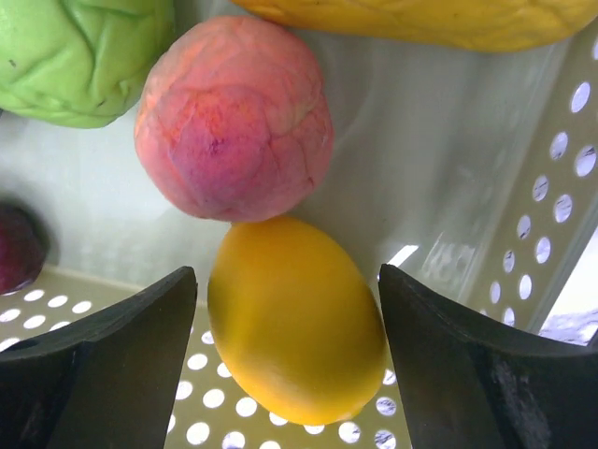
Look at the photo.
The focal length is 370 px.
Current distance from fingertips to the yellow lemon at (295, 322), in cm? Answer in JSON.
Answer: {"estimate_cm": 3.4}
